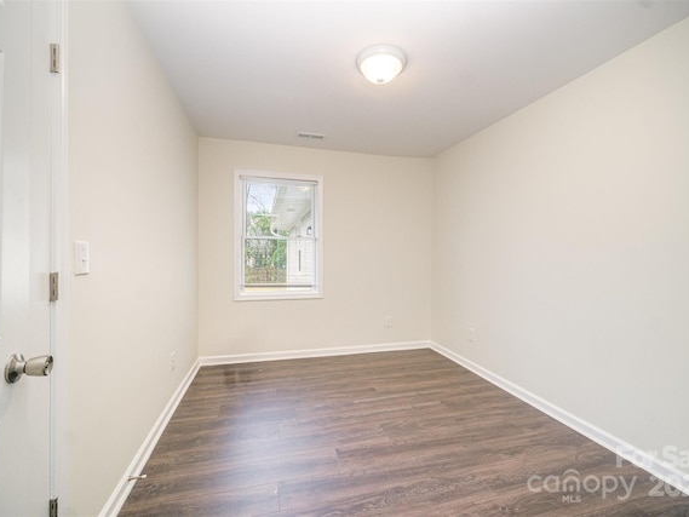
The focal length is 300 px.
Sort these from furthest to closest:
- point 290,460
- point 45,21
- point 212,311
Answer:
point 212,311, point 290,460, point 45,21

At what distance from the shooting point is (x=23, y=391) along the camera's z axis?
0.88 meters

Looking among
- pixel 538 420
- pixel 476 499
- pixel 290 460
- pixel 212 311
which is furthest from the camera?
pixel 212 311

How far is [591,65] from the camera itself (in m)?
1.97

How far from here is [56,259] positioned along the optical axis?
1052 millimetres

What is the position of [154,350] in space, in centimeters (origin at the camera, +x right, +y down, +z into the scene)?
(-123, 59, 198)

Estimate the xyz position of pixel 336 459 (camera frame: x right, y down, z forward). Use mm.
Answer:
(-47, 1217, 1814)

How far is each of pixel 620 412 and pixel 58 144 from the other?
124 inches

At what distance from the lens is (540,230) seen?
241 centimetres

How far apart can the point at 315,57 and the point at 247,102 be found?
0.87 m

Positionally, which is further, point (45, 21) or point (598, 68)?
point (598, 68)

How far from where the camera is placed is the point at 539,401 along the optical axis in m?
2.36

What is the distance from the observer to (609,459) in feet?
5.85

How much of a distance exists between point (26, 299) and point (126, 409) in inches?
39.3

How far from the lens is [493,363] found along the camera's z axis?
9.47 feet

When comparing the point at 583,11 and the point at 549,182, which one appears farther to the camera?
the point at 549,182

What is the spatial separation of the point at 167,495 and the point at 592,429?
2.63m

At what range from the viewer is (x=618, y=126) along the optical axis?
6.12 ft

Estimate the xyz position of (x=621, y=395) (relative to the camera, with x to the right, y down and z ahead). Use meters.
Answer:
(1.77, 0.87, 1.84)

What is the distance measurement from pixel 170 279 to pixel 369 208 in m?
2.38

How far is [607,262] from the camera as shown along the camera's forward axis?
6.33ft

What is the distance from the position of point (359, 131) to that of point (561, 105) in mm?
1758

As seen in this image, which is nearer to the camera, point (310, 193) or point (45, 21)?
point (45, 21)
